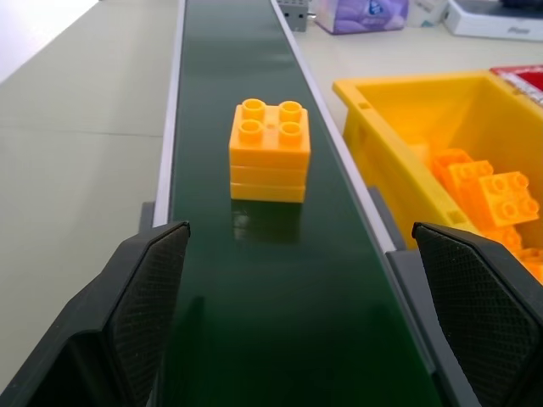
<question>Point (289, 41) vs the yellow-orange block at pixel (269, 151): is the first one farther from the camera?
A: Yes B: No</question>
<answer>A</answer>
<question>From the yellow-orange block at pixel (269, 151), how far is point (15, 84)?
A: 17 cm B: 34 cm</question>
<answer>B</answer>
<question>Can you estimate how far point (362, 280) is from point (383, 371)?
A: 3 cm B: 6 cm</question>
<answer>A</answer>
<question>Find the distance between point (15, 84) and the camera.
A: 55 cm B: 33 cm C: 92 cm</question>
<answer>B</answer>
<question>Need depth of point (371, 150) from the camera.
A: 18 cm B: 27 cm</question>
<answer>A</answer>
<question>How far are point (485, 327) and point (208, 73) from each other?
A: 44 cm B: 95 cm C: 205 cm D: 20 cm</question>
<answer>D</answer>
